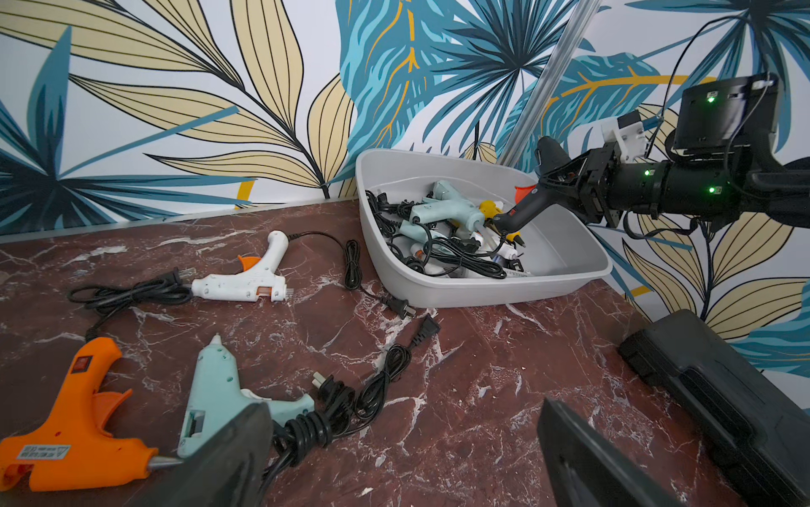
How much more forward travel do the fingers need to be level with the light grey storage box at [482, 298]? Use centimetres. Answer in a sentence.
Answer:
Along the gripper's pointing direction, the light grey storage box at [482, 298] lies ahead of the fingertips by 30.1 centimetres.
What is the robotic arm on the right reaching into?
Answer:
The light grey bin
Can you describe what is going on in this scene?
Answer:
Three corded glue guns, one orange, one white and one pale teal, lie on a dark reddish marbled surface beside a light grey bin holding more tools and cables. A dark robotic arm with green lights reaches into the bin from the right, and a black case lies nearby. The wall behind has a pattern of large teal and yellow leaves.
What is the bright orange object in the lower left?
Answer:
It is a glue gun.
